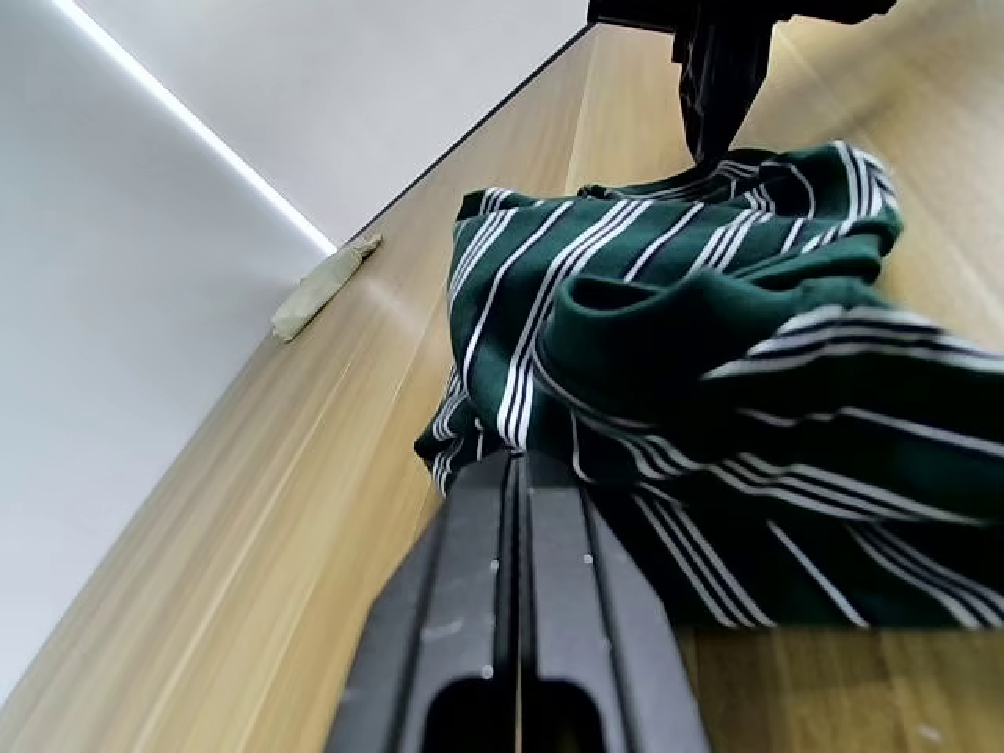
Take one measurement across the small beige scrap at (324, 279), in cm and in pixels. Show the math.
Physical span: about 20.3 cm
Edges: (273, 336), (362, 239)
Span in pixels = sqrt((362 - 273)^2 + (336 - 239)^2) = 132 px
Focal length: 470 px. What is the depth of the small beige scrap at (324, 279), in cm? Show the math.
Distance = focal length * physical span / span in pixels = 470 * 20.3 / 132 = 72.3 cm
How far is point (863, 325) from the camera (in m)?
0.06
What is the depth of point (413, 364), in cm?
36.0
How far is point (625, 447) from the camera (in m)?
0.08
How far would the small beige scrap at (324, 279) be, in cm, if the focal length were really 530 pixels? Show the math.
Distance = focal length * physical span / span in pixels = 530 * 20.3 / 132 = 81.5 cm
